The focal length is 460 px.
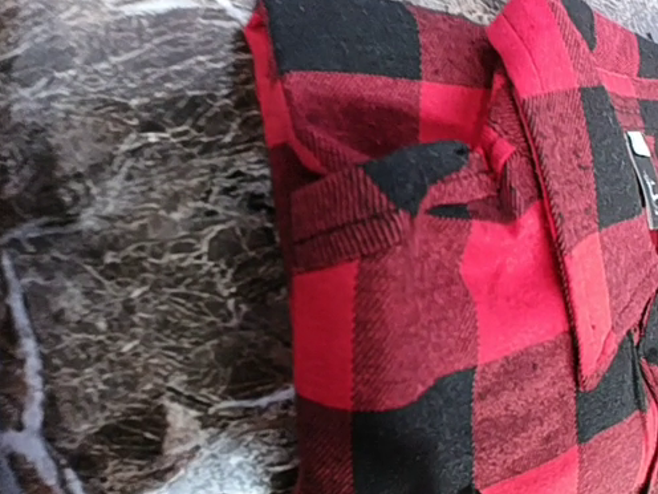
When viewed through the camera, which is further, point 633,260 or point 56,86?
point 633,260

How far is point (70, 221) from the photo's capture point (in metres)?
0.094

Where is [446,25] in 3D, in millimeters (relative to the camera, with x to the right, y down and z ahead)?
(32, -61, 113)

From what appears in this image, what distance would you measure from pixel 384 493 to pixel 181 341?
0.059 m

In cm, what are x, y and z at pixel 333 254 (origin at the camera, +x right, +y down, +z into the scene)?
(0.1, 0.1, 8.0)

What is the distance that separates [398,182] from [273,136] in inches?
1.41

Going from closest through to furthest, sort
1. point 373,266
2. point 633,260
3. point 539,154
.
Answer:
point 373,266 < point 539,154 < point 633,260

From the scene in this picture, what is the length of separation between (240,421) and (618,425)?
0.390 ft

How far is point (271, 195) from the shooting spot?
115 mm

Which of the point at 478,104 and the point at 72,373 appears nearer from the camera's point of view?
the point at 72,373

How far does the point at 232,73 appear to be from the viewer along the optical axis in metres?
0.110

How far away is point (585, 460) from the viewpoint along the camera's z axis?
0.373ft

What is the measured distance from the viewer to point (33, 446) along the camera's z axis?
8.8 centimetres

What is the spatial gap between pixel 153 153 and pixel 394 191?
0.196ft

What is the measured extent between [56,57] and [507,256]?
0.119 meters

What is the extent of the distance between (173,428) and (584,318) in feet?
0.364

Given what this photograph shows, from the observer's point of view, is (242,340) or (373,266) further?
(242,340)

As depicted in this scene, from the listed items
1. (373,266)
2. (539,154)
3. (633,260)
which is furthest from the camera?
(633,260)

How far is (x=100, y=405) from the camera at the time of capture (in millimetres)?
96

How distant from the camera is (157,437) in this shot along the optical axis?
4.00 inches

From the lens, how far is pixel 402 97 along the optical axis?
107 mm

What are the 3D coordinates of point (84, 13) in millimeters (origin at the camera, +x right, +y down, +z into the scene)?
(-61, -59, 93)

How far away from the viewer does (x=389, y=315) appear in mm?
82
